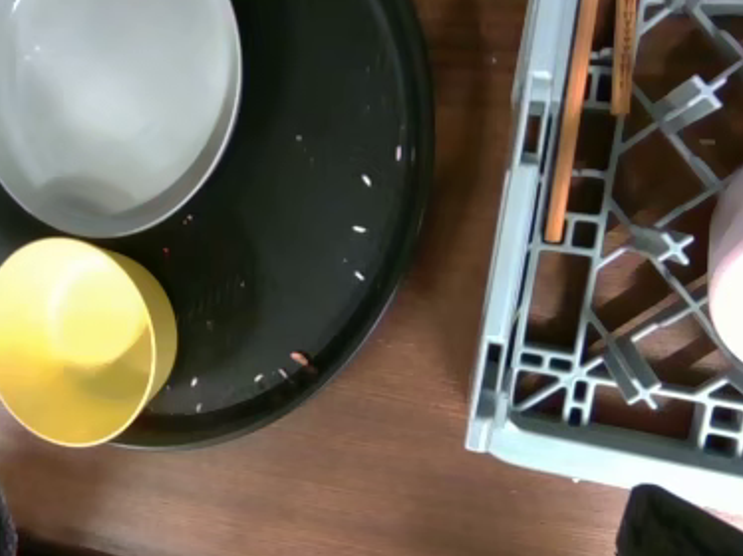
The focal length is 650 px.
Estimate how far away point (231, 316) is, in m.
0.383
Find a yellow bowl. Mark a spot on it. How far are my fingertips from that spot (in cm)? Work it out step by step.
Where the fingertips would meet: pixel (310, 515), depth ≈ 9.5 cm
Yellow bowl: pixel (76, 308), depth ≈ 41.1 cm
Forward = object depth - fingertip depth = 41.1 - 9.5 = 31.6 cm
Right of the fingertips ≈ -15.0 cm
Down from the fingertips ≈ -1.6 cm
Distance = sqrt(forward^2 + right^2 + down^2) = sqrt(31.6^2 + (-15.0)^2 + (-1.6)^2) = 35.0 cm
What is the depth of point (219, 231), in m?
0.379
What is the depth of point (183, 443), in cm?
38.6
